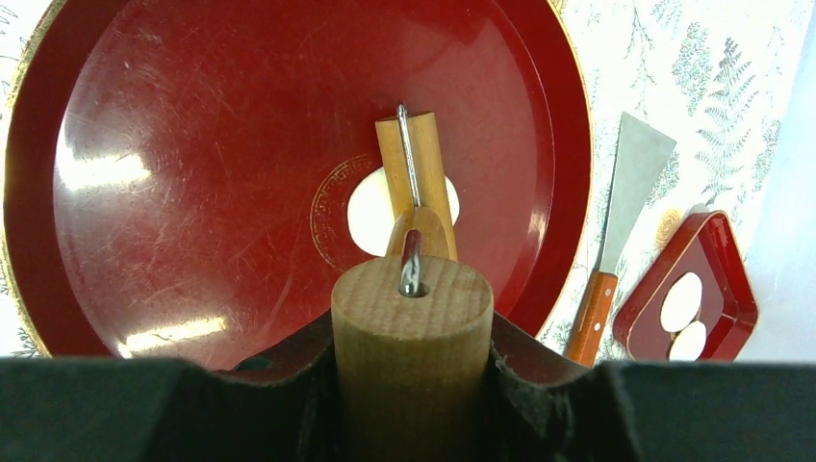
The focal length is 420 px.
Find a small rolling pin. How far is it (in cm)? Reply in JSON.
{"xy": [412, 298], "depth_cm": 8.8}
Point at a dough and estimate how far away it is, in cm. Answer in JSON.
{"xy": [684, 297], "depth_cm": 43.4}
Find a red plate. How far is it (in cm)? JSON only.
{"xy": [182, 249], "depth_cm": 19.4}
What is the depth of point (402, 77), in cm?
22.4
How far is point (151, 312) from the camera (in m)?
0.195
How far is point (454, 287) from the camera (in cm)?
9.2
